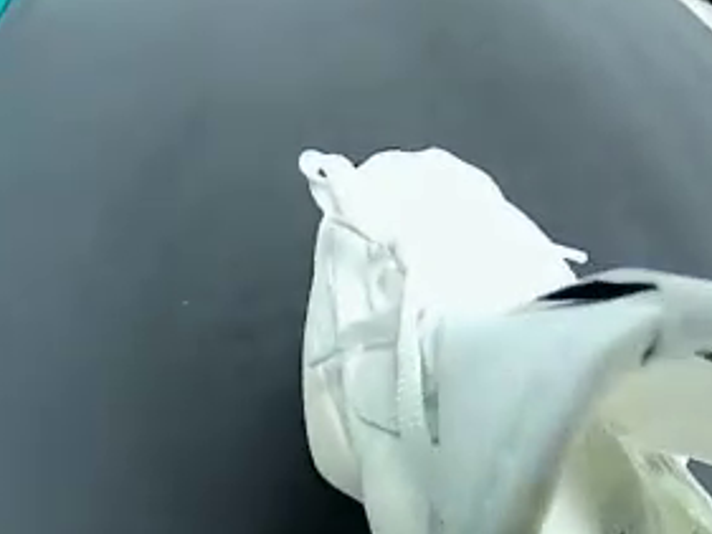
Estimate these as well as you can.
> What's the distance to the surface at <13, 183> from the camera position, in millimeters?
259 millimeters
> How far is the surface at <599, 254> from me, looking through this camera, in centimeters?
23.9 centimeters
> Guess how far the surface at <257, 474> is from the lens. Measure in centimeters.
17.7 centimeters
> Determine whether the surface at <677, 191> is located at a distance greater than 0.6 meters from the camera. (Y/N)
N
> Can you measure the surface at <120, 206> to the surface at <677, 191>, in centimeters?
29.9 centimeters
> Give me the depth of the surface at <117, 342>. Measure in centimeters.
20.6 centimeters
